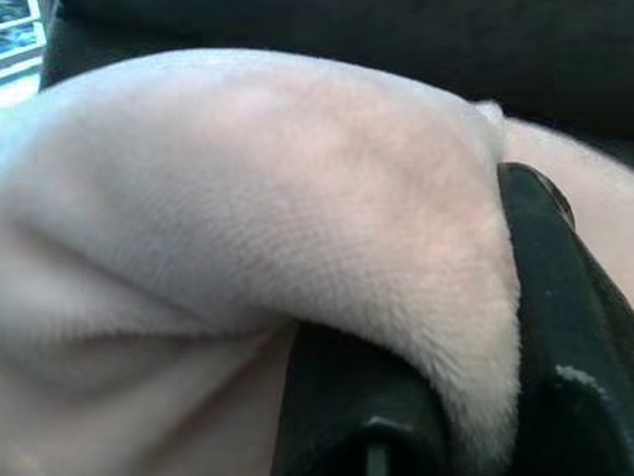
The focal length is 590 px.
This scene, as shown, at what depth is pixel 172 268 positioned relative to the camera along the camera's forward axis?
0.062 meters

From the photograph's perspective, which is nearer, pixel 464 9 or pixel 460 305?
pixel 460 305

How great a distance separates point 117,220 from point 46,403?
33 millimetres

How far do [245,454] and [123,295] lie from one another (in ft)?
0.094

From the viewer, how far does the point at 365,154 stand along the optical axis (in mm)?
61

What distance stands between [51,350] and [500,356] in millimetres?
53

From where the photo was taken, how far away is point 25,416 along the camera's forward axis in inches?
3.31

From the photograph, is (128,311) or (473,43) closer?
(128,311)

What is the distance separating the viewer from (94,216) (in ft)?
0.217

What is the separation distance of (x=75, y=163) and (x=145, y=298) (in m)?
0.017

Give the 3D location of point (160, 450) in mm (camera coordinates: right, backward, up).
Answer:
(-21, -82, -28)

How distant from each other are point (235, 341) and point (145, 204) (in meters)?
0.018

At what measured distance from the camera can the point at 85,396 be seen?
0.080 meters

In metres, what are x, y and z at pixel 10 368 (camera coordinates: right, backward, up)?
(-0.039, -0.080, -0.017)

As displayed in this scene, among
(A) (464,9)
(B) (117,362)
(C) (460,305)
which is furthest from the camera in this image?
(A) (464,9)

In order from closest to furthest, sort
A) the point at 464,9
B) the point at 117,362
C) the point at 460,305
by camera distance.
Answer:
the point at 460,305
the point at 117,362
the point at 464,9

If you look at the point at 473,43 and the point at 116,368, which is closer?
the point at 116,368

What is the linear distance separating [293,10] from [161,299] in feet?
1.459

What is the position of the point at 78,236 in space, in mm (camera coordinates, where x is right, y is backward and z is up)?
(-26, -68, 0)

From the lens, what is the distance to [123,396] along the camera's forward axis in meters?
0.078

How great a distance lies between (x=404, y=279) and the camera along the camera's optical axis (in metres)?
0.054

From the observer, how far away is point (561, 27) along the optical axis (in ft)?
1.311

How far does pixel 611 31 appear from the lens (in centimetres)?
38.9
